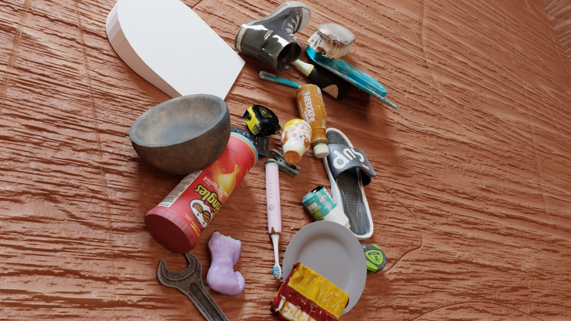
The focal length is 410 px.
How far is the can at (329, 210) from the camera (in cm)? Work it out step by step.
Edge pixels: (317, 186), (349, 228)
Physical size ~ 10.6 cm
Size in pixels = sqrt((349 - 317)**2 + (228 - 186)**2) = 53 px
Distance = focal length * physical size / size in pixels = 410 * 10.6 / 53 = 82.0 cm
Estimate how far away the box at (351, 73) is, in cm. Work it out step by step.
Edge pixels: (307, 53), (396, 106)
Physical size ~ 25.8 cm
Size in pixels = sqrt((396 - 307)**2 + (106 - 53)**2) = 104 px
Distance = focal length * physical size / size in pixels = 410 * 25.8 / 104 = 101.7 cm
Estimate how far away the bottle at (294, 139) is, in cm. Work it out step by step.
Edge pixels: (296, 118), (295, 164)
Physical size ~ 9.4 cm
Size in pixels = sqrt((296 - 295)**2 + (164 - 118)**2) = 46 px
Distance = focal length * physical size / size in pixels = 410 * 9.4 / 46 = 83.8 cm
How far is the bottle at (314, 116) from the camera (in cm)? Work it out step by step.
Edge pixels: (306, 84), (323, 157)
Physical size ~ 16.7 cm
Size in pixels = sqrt((323 - 306)**2 + (157 - 84)**2) = 75 px
Distance = focal length * physical size / size in pixels = 410 * 16.7 / 75 = 91.3 cm
